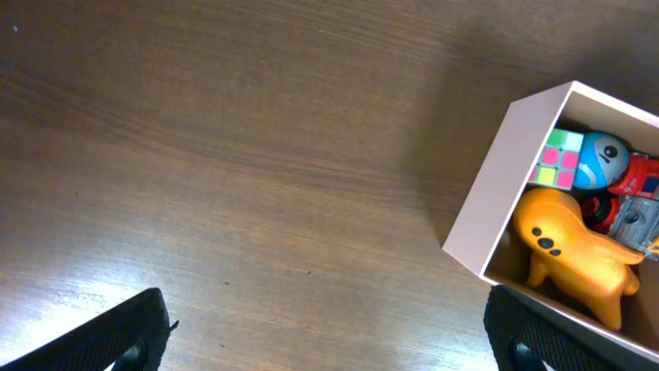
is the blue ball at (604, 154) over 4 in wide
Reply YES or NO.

NO

